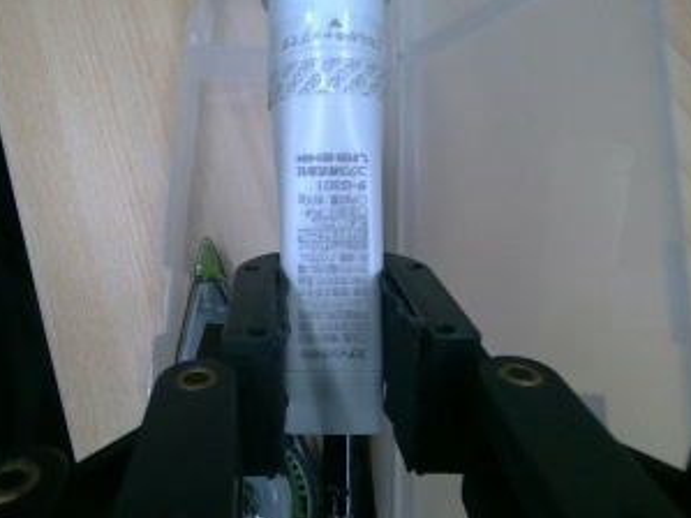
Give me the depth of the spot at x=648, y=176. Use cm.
19.2 cm
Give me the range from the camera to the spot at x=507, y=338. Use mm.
174 mm
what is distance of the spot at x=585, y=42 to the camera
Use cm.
20.0 cm
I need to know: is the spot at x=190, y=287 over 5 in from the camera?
yes
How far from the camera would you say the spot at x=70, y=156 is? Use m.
0.166 m
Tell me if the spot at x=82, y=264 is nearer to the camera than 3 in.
no
